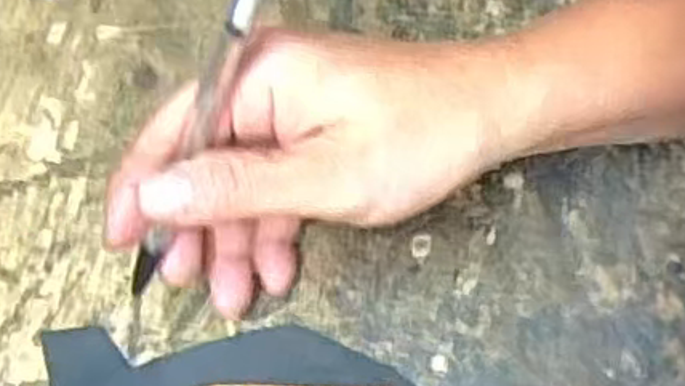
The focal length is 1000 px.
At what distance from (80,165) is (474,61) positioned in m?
0.166

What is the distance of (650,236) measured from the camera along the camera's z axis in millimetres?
343

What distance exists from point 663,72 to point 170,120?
0.147 m

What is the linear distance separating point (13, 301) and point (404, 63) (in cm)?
17.3

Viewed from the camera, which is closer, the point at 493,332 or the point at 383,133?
the point at 383,133

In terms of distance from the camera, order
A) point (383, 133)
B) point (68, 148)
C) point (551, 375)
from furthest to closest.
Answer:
point (68, 148), point (551, 375), point (383, 133)

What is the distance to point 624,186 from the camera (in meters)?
0.351

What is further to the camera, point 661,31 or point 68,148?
point 68,148

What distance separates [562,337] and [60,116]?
0.205 metres

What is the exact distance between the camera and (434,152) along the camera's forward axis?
0.914 ft

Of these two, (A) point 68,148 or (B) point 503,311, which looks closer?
(B) point 503,311

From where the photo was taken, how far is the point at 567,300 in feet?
1.106

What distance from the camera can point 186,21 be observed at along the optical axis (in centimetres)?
39.6

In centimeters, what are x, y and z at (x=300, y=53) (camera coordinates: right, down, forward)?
(-1.2, -3.8, 27.5)

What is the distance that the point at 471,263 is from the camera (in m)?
0.345

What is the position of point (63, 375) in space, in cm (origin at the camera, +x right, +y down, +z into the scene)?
(-9.5, 6.2, 34.4)

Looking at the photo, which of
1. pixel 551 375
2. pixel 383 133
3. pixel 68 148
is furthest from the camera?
pixel 68 148

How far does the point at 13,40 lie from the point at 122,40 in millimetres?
44

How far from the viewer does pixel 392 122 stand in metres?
0.272

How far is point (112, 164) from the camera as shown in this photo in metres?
0.376

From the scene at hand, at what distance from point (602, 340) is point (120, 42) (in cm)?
21.5

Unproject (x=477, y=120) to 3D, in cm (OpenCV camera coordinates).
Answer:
(3.8, -2.0, 28.0)

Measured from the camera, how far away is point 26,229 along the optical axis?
367mm
